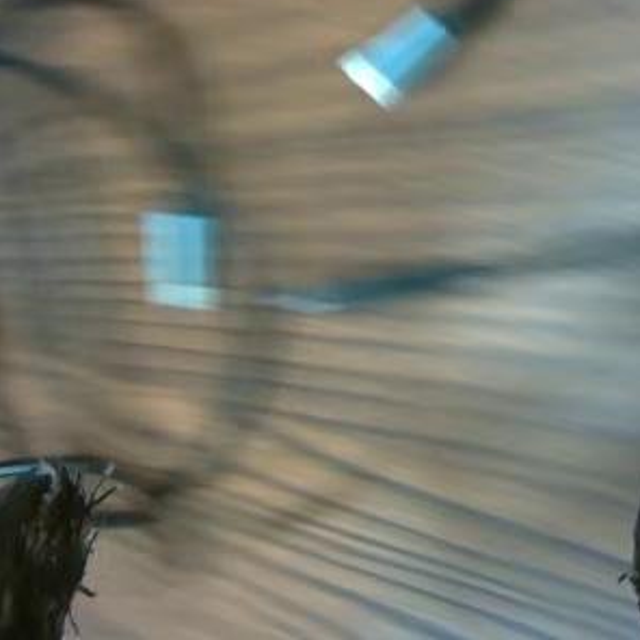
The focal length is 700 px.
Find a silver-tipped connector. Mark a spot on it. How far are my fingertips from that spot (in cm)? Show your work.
Where the fingertips would meet: at (368, 505), depth ≈ 9.5 cm
Silver-tipped connector: at (392, 63), depth ≈ 18.7 cm
Forward = object depth - fingertip depth = 18.7 - 9.5 = 9.2 cm
Right of the fingertips ≈ 0.6 cm
Down from the fingertips ≈ -8.4 cm
Total distance = √(forward² + right² + down²) = √(9.2² + 0.6² + (-8.4)²) = 12.5 cm
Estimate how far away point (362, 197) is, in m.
0.187
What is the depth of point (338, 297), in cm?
18.7
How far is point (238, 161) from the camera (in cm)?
20.4
